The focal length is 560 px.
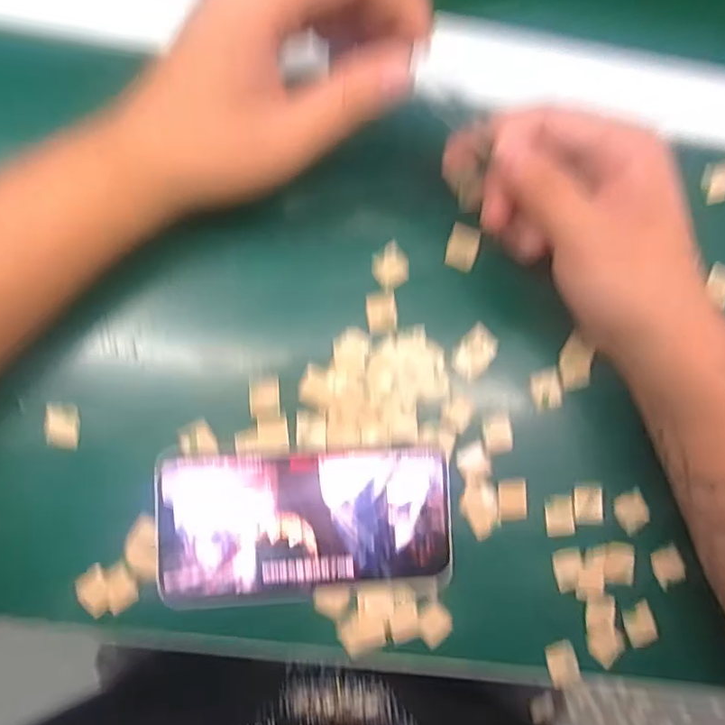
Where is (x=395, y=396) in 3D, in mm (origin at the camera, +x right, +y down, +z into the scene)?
(16, 18, 296)

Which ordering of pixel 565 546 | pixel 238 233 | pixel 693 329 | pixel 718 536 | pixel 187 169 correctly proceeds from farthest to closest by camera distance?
pixel 238 233 > pixel 565 546 > pixel 718 536 > pixel 693 329 > pixel 187 169

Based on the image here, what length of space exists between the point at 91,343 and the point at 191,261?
0.081 m

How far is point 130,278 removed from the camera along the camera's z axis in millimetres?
330

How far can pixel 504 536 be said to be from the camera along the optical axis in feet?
0.991

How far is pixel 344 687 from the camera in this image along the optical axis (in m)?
0.291

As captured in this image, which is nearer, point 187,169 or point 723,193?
point 187,169

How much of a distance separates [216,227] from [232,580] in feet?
0.704

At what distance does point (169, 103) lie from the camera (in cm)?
20.8

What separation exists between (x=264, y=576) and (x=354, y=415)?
3.59 inches

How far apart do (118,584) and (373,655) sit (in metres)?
0.134

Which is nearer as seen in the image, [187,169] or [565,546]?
[187,169]

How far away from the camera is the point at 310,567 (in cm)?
27.9

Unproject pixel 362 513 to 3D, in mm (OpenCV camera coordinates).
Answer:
(-1, 76, 284)

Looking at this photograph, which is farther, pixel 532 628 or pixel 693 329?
pixel 532 628

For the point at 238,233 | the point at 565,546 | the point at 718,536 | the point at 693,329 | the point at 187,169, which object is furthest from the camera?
the point at 238,233

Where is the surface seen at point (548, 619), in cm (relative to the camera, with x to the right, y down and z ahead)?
(9.7, 13.5, 30.4)

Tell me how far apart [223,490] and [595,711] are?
1.130 meters

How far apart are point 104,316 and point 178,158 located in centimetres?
14.1

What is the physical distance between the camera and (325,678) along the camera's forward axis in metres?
0.291

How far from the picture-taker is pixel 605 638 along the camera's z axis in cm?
30.7

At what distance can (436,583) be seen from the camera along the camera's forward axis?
294 millimetres

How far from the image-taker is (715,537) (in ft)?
0.919
